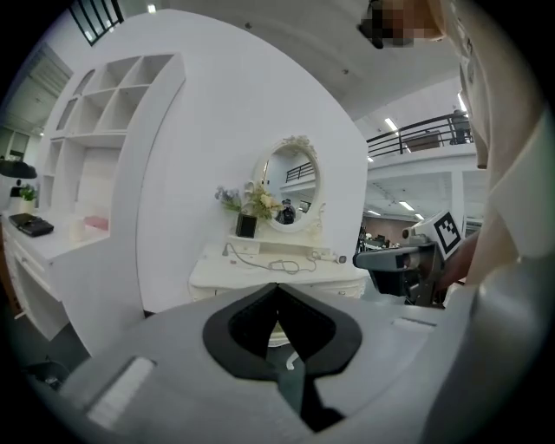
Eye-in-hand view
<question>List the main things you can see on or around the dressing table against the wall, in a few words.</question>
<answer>Mirror, flowers, dark vase, cable</answer>
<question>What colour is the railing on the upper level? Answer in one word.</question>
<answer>Black</answer>
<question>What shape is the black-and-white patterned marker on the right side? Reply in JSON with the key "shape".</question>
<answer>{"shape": "square"}</answer>
<question>Quick one: depth of the point at (265, 205), in centimeters?</question>
<answer>73.7cm</answer>
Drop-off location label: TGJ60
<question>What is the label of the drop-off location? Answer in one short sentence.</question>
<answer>The drop-off location label is TGJ60.</answer>
